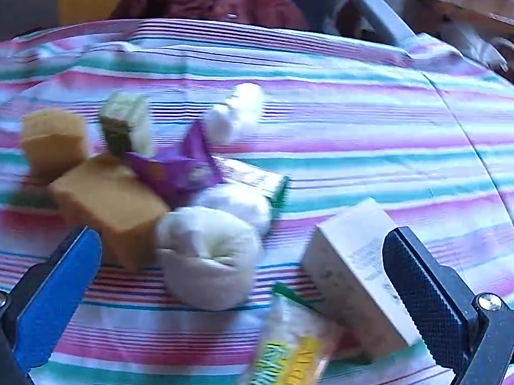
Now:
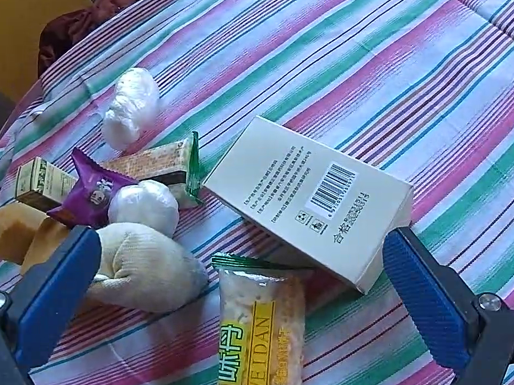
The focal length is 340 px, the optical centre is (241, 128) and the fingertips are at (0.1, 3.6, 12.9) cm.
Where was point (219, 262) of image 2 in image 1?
[279, 290]
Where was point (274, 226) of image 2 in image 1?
[368, 283]
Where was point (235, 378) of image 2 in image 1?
out of view
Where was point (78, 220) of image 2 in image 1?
[162, 182]
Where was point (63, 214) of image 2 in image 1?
[150, 166]
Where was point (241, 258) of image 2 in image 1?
[297, 295]
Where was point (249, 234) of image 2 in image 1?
[298, 279]
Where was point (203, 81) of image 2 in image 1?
[302, 136]
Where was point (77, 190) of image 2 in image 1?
[179, 157]
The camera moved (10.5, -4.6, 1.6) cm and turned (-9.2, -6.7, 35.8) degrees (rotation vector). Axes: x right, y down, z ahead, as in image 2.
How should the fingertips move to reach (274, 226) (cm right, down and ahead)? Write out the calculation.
Match in image 1: (368, 283)
Lens distortion: too large to triangulate
Depth ≈ 15.1 cm
Right of the camera ≈ 1.5 cm
Down from the camera ≈ 4.5 cm
From the fingertips = (right, down, depth) - fingertips = (1.5, 4.5, 15.1) - (0.1, 3.6, 12.9) = (1.4, 0.9, 2.2) cm
Between the fingers? no
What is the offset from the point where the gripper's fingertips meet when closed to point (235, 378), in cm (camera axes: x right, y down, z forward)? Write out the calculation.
Match in image 1: out of view, so can't triangulate
Depth ≈ 13.7 cm
Right of the camera ≈ -0.3 cm
Down from the camera ≈ 12.6 cm
From the fingertips = (right, down, depth) - fingertips = (-0.3, 12.6, 13.7) - (0.1, 3.6, 12.9) = (-0.4, 9.0, 0.8) cm
Between the fingers? no
